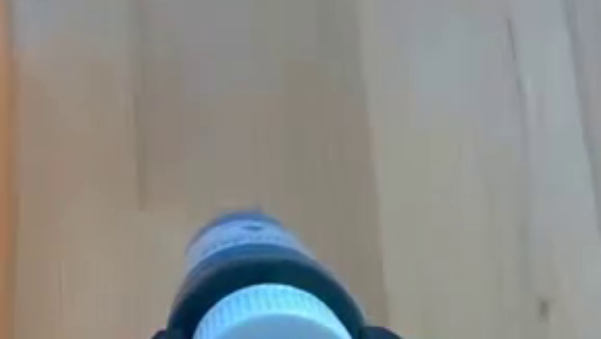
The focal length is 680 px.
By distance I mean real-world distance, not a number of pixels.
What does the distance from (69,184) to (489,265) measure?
0.538 feet

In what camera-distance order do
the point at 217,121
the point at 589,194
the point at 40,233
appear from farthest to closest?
the point at 589,194
the point at 217,121
the point at 40,233

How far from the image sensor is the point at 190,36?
0.270m

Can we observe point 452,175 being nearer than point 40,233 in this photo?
No

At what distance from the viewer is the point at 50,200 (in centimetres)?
23.8

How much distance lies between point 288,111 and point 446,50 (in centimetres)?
7.3

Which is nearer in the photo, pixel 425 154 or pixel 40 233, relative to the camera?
pixel 40 233

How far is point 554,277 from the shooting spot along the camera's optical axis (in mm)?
278

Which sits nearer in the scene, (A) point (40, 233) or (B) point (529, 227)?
(A) point (40, 233)

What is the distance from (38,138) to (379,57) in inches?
5.50

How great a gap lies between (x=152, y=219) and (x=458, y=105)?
133mm

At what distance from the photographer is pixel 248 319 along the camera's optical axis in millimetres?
91

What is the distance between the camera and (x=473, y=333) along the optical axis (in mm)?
263

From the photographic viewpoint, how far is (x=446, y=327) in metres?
0.261

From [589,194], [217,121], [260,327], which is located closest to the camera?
[260,327]

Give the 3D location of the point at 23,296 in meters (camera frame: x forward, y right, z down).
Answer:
(0.225, -0.098, 0.045)

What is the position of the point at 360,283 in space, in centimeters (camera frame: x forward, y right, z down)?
(25.8, 2.2, 4.3)

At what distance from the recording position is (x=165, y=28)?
0.269 metres

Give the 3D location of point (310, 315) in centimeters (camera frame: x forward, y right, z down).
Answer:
(9.3, 0.1, 2.0)

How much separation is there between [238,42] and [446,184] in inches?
3.91

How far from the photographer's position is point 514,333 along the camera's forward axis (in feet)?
0.878

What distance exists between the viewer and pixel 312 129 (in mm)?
271

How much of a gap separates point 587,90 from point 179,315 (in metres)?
0.250
